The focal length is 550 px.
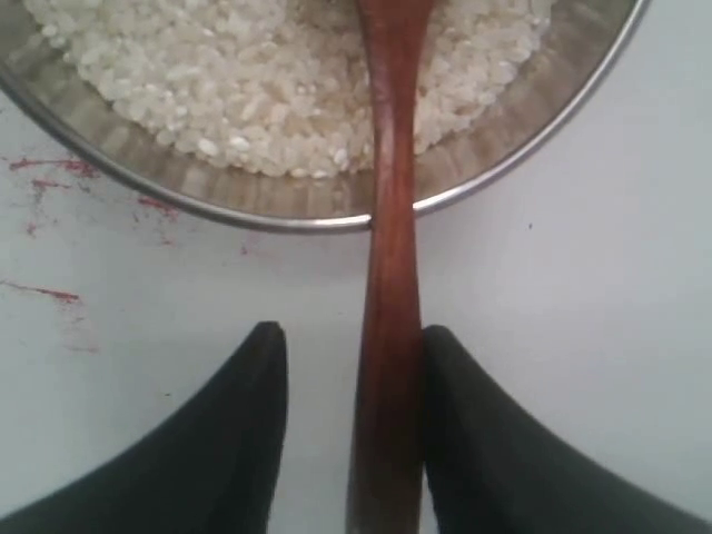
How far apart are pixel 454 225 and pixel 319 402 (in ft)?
0.259

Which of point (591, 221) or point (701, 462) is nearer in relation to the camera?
point (591, 221)

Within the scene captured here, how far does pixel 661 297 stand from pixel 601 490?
7.09 inches

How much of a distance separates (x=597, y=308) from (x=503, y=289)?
42 mm

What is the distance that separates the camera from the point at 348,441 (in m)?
0.203

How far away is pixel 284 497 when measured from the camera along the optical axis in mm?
203

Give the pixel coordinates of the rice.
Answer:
[221,77]

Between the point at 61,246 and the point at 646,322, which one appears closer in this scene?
the point at 61,246

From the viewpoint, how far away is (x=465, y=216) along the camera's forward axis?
0.625ft

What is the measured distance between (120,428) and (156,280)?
52mm

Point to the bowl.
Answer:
(111,138)

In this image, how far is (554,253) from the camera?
7.97 inches

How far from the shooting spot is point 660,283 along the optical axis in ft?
0.712

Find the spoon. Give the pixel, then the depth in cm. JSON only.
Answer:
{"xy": [391, 221], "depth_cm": 10.6}

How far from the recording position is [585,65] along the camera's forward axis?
122mm

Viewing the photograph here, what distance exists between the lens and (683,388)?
234mm

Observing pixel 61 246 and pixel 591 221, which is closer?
pixel 61 246

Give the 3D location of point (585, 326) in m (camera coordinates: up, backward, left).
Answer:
(-0.033, -0.214, -0.090)

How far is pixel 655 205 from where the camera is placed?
8.16 inches

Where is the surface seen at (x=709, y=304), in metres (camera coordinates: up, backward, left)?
(-0.025, -0.225, -0.144)
